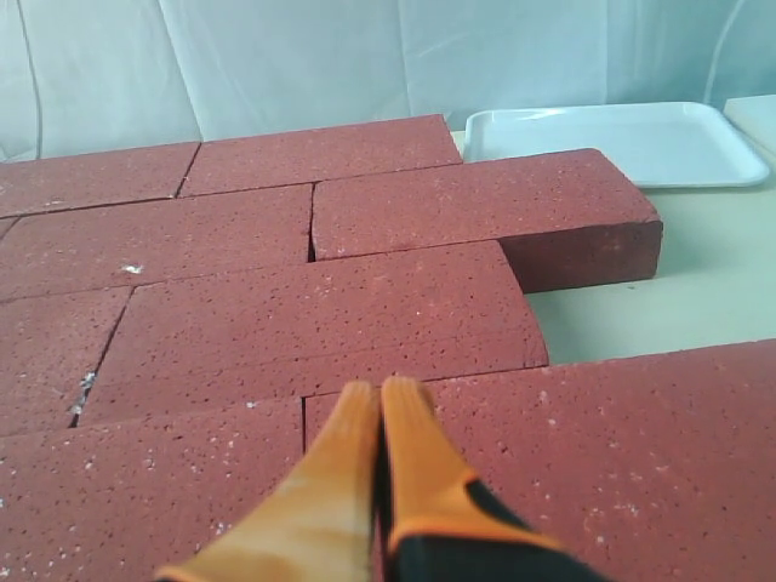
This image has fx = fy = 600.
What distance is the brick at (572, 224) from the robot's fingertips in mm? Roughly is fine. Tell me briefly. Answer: The fingertips are 311 millimeters from the brick at (572, 224).
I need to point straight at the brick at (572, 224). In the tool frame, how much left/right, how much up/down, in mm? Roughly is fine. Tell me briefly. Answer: Move 128 millimeters right and 42 millimeters down.
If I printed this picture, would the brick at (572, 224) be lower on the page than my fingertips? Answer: No.
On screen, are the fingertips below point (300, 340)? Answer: Yes.
